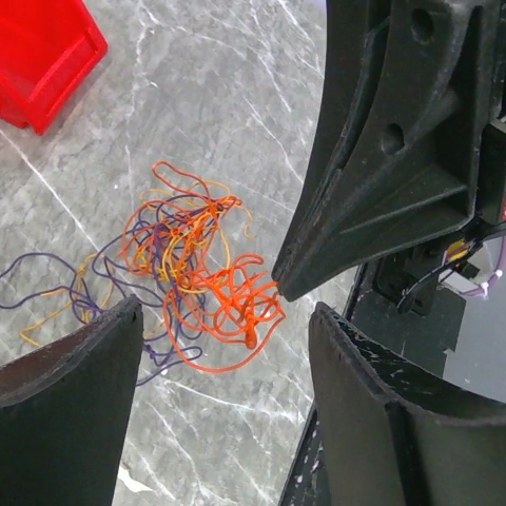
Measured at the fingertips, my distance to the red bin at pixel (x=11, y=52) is 41.3 cm.
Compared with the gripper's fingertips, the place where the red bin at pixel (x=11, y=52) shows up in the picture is higher.
